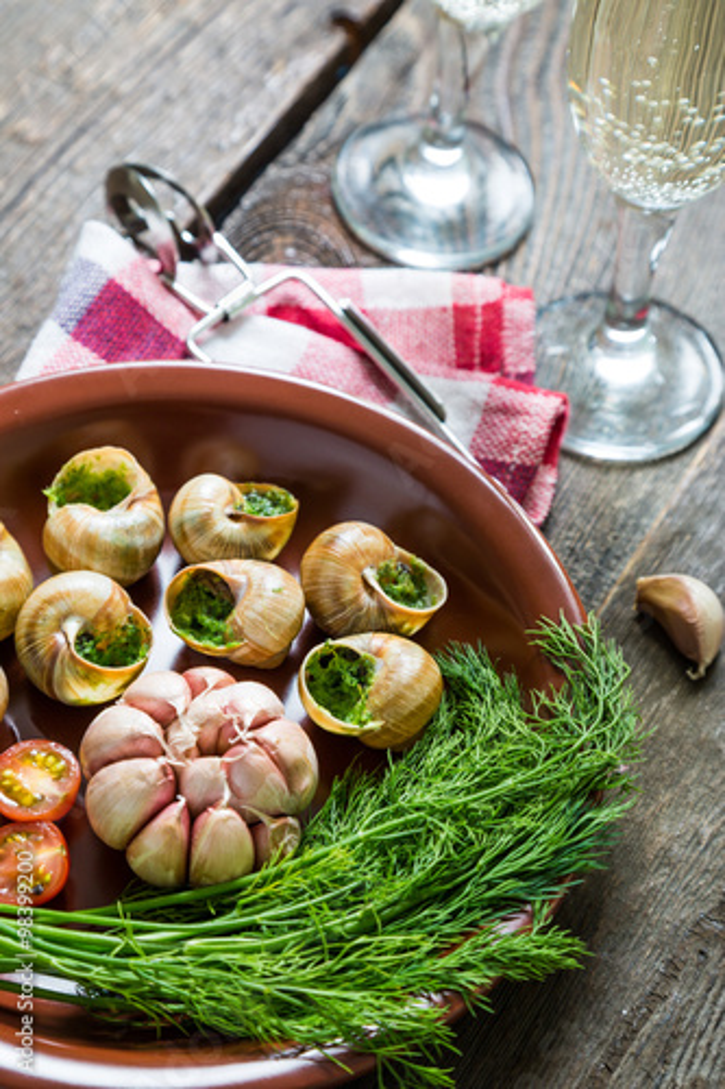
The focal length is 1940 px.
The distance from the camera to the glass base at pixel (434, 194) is 63.8 cm.
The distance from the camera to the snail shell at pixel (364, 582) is 50.0 cm.
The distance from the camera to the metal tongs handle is 58.3 cm.
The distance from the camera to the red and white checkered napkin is 58.2 cm.
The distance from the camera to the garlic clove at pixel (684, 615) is 52.5 cm.
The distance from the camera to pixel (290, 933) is 44.4 cm.
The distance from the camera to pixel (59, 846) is 46.4 cm.
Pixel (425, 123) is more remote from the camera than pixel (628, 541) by 9.5 cm.
